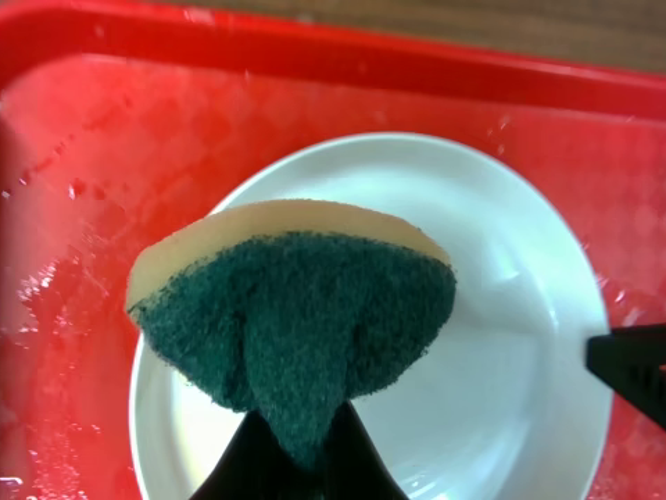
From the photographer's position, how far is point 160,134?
158 millimetres

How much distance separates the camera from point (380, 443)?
18.2cm

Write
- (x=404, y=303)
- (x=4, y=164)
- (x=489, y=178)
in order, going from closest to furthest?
(x=404, y=303) → (x=4, y=164) → (x=489, y=178)

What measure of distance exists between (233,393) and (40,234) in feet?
0.35

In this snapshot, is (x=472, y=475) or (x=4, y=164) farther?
(x=472, y=475)

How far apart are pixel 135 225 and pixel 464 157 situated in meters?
0.12

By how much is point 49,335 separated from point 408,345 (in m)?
0.13

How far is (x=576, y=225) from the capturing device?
0.689 feet

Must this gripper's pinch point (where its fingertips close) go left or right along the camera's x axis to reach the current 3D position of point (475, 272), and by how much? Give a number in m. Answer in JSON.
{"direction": "right", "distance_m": 0.066}

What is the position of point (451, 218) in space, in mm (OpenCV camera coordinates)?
(48, -13, 189)

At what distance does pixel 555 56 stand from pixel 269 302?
19.9cm

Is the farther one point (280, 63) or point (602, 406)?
point (602, 406)

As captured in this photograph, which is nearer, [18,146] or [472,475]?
[18,146]

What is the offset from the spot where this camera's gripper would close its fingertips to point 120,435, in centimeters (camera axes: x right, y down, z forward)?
(-6.8, 3.2, 5.9)

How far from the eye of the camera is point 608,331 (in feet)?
0.62

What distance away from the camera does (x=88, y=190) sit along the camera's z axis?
151 millimetres

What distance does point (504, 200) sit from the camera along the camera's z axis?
0.19 metres

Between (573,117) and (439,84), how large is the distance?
0.232 ft

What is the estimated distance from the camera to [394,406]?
0.18 metres

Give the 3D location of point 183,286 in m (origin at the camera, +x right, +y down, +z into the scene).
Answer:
(-0.025, 0.006, 0.074)

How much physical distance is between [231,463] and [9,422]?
0.13m

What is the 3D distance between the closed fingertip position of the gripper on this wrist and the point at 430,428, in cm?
11.1

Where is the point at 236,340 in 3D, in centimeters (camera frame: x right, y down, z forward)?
(-1.7, 1.6, 7.9)

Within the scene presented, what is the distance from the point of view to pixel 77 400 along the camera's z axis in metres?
0.15

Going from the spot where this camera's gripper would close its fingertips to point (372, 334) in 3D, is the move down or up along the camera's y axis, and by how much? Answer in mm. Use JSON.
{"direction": "up", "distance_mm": 18}

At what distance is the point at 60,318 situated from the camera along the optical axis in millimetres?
148

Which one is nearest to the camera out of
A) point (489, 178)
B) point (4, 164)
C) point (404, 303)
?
point (404, 303)
